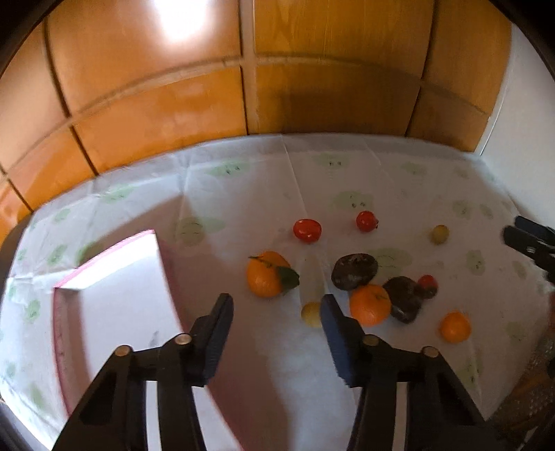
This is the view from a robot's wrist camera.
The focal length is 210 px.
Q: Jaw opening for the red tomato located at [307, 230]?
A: Maybe 3.0 cm.
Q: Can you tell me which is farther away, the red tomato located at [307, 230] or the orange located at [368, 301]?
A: I think the red tomato.
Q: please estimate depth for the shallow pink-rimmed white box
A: Around 18.4 cm.
